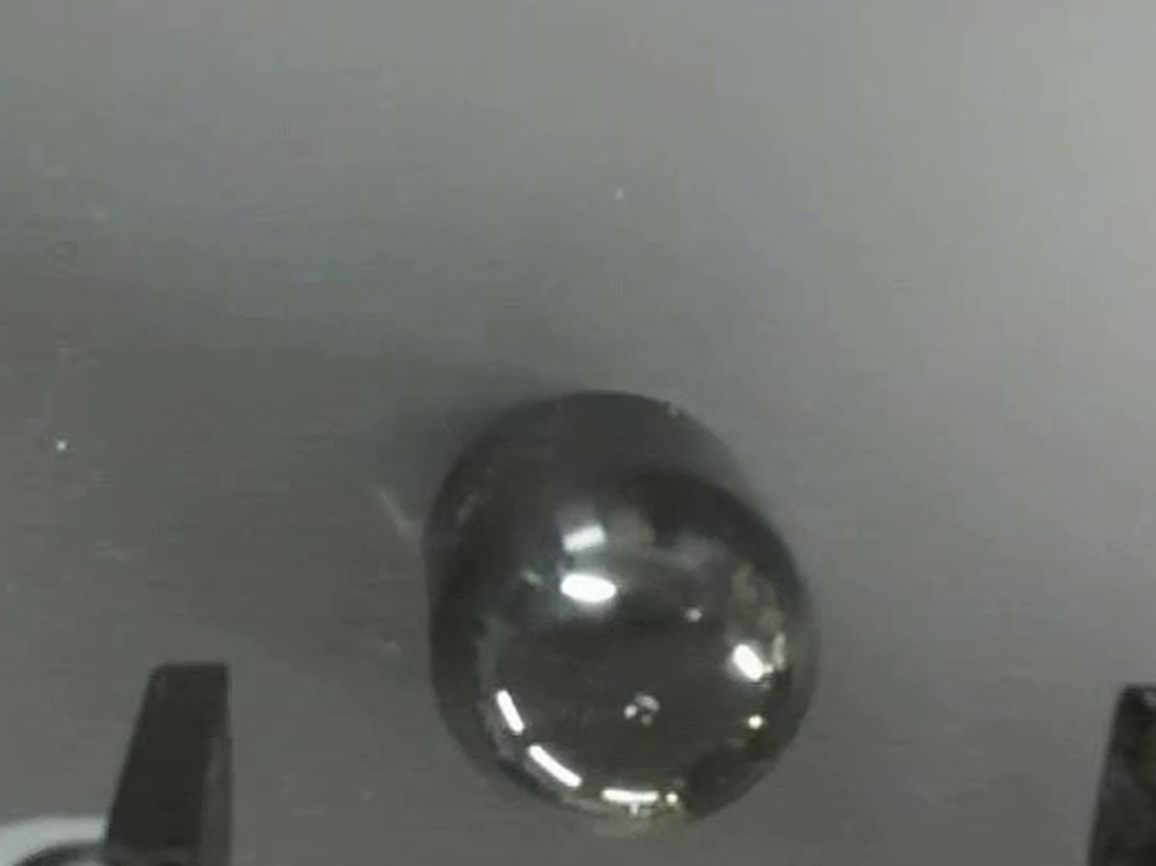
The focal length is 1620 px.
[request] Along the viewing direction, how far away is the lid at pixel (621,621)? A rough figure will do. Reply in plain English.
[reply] I'd estimate 0.21 meters.
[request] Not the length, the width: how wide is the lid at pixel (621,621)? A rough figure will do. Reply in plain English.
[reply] About 0.05 meters.
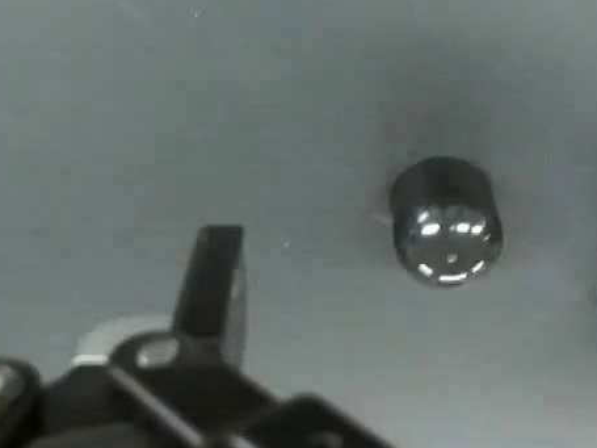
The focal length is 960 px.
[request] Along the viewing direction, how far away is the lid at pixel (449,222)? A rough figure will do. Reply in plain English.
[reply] I'd estimate 0.45 meters.
